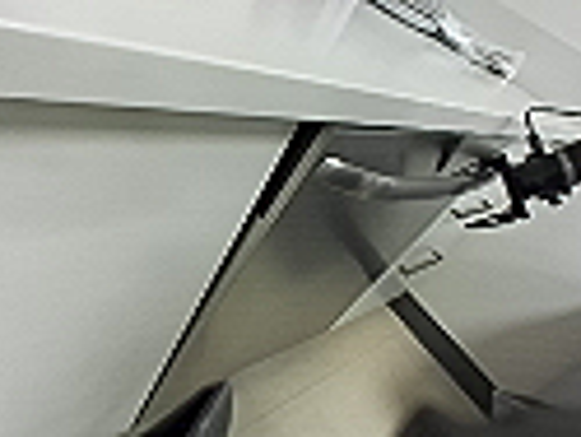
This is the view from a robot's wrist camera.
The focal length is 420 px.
Question: i need the depth for the point at (x=532, y=337)
a) 25.3 in
b) 106.0 in
c) 12.4 in
d) 51.8 in
Answer: d)

Question: In this photo, does the point at (x=230, y=169) lie less than 26 in from the point the shot was taken from?
a) No
b) Yes
Answer: b)

Question: Give me the range from the camera to the point at (x=574, y=318).
a) 48.6 in
b) 24.0 in
c) 34.1 in
Answer: a)

Question: At what distance from the camera does the point at (x=178, y=416) appear?
a) 4.1 in
b) 2.8 in
Answer: a)

Question: Checking: how far is the point at (x=448, y=378) from my camera right now?
a) 30.4 in
b) 59.7 in
c) 117.3 in
Answer: b)

Question: Which of the point at (x=481, y=58) and the point at (x=578, y=174) is at the front, depth-wise?
a) the point at (x=578, y=174)
b) the point at (x=481, y=58)
Answer: a)

Question: Please estimate how far the point at (x=532, y=337) lies from the point at (x=574, y=318).
a) 5.3 in
b) 2.5 in
Answer: a)

